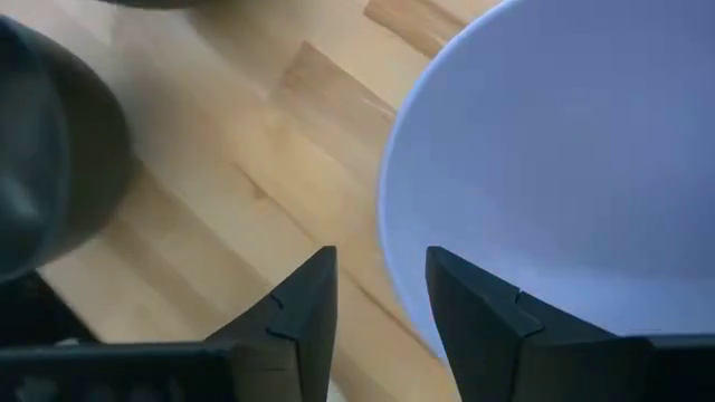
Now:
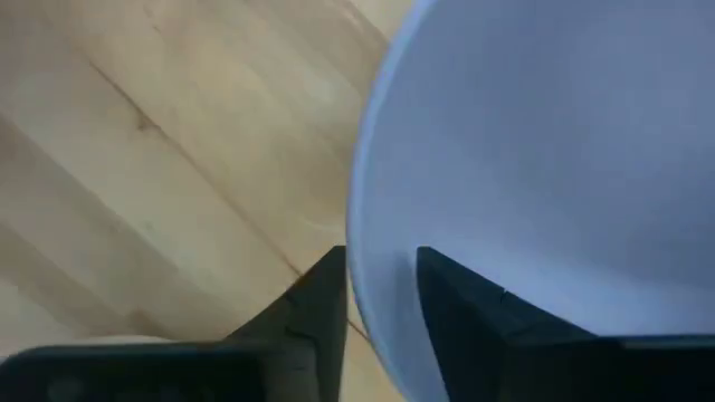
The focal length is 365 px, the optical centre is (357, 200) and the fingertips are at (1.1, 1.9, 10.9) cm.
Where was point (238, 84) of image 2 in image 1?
[320, 165]
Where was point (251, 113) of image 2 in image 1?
[330, 183]
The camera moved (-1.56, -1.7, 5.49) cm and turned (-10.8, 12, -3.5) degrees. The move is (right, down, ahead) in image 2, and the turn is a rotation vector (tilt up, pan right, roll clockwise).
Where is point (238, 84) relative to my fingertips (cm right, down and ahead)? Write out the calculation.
Match in image 1: (320, 165)
Lens distortion: small
With the camera's turn undone = (320, 165) rotated by (10.8, -12, 3.5) degrees = (241, 85)
Disparity in x = 241 - 238 = 3 px, too small to triangulate
Depth ≈ 14.1 cm
Right of the camera = (x - centre x) · depth / focal length = (238 - 357) · 14.1 / 365 = -4.6 cm
Down from the camera = (y - centre y) · depth / focal length = (84 - 200) · 14.1 / 365 = -4.5 cm
Offset = (right, down, depth) - fingertips = (-4.6, -4.5, 14.1) - (1.1, 1.9, 10.9) = (-5.7, -6.4, 3.2) cm
Is that point where the fingertips would close? no
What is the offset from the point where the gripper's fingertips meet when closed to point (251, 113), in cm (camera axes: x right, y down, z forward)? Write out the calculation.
Match in image 1: (330, 183)
Lens distortion: small
With the camera's turn undone = (330, 183) rotated by (10.8, -12, 3.5) degrees = (252, 106)
Disparity in y = 106 - 113 = -7 px, too small to triangulate
Depth ≈ 14.3 cm
Right of the camera = (x - centre x) · depth / focal length = (251 - 357) · 14.3 / 365 = -4.2 cm
Down from the camera = (y - centre y) · depth / focal length = (113 - 200) · 14.3 / 365 = -3.4 cm
Offset = (right, down, depth) - fingertips = (-4.2, -3.4, 14.3) - (1.1, 1.9, 10.9) = (-5.3, -5.3, 3.4) cm
Is that point where the fingertips would close? no
